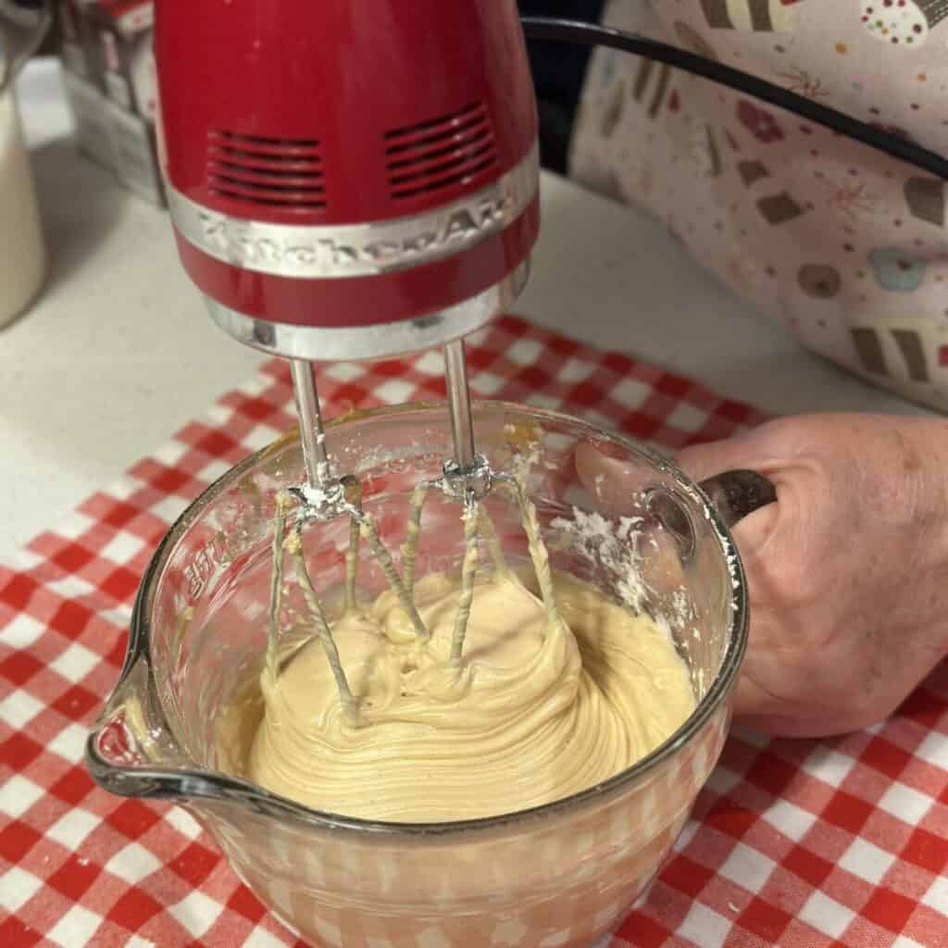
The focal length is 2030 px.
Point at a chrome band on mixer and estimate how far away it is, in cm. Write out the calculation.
Location: (358, 238)
Edge pixels: (188, 241), (531, 201)
Apparent span = sqrt((531 - 188)^2 + (241 - 201)^2) = 345 px
Real span: about 9.4 cm
Depth = focal length * real span / apparent span = 2030 * 9.4 / 345 = 55.3 cm
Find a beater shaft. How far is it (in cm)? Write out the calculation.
Location: (460, 405)
Edge pixels: (453, 342), (467, 470)
Apparent span = sqrt((467 - 453)^2 + (470 - 342)^2) = 129 px
Real span: about 4.0 cm
Depth = focal length * real span / apparent span = 2030 * 4.0 / 129 = 62.9 cm
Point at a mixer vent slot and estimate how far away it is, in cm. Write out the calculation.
Location: (267, 170)
Edge pixels: (207, 157), (324, 183)
Apparent span = sqrt((324 - 207)^2 + (183 - 157)^2) = 120 px
Real span: about 3.2 cm
Depth = focal length * real span / apparent span = 2030 * 3.2 / 120 = 54.1 cm
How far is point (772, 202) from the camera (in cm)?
90.8
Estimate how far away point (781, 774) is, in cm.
77.2
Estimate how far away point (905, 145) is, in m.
0.788
